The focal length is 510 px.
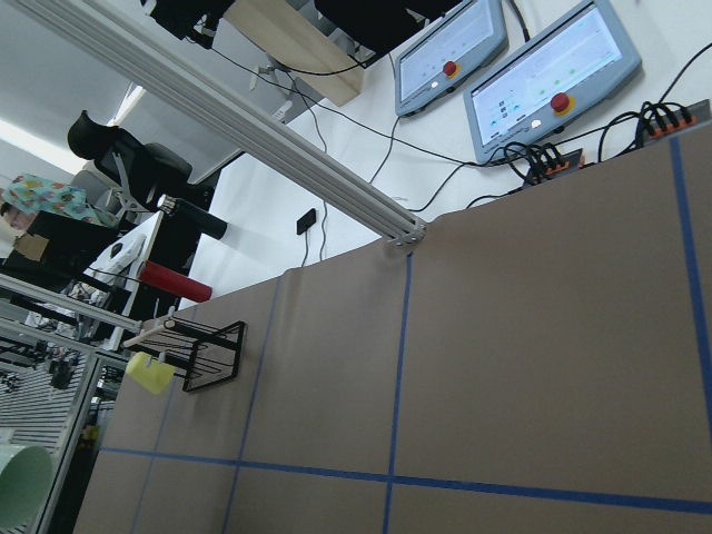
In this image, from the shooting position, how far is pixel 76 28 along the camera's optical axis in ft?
1.779

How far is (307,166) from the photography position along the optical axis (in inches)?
28.44

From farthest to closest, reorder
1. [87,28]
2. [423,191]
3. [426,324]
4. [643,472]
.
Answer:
1. [423,191]
2. [426,324]
3. [87,28]
4. [643,472]

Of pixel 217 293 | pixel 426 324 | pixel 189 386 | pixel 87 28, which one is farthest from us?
pixel 217 293

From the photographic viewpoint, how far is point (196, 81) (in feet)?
1.989

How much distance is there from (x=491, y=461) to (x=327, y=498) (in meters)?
0.273

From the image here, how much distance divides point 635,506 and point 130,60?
69.3cm

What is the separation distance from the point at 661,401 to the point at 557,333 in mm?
128

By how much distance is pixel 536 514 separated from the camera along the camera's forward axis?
53.1 centimetres

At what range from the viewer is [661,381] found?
49.8cm

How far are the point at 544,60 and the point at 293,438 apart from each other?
2.539ft

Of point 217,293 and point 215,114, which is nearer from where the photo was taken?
point 215,114

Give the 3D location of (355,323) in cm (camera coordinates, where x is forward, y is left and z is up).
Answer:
(85.0, 0.1, -9.6)

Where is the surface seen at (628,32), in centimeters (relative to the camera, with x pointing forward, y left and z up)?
(81.8, -43.5, 37.2)

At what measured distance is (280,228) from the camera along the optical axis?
1381mm

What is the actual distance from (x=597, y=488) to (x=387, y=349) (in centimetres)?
34.5

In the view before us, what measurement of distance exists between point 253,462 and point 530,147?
708 millimetres

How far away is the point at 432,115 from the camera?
3.626 feet

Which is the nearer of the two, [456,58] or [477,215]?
[477,215]

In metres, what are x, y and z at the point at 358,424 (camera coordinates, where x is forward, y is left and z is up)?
(0.757, -0.004, -0.235)

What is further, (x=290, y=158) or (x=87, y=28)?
(x=290, y=158)

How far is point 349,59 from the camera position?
1377 mm

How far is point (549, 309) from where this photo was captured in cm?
61.2
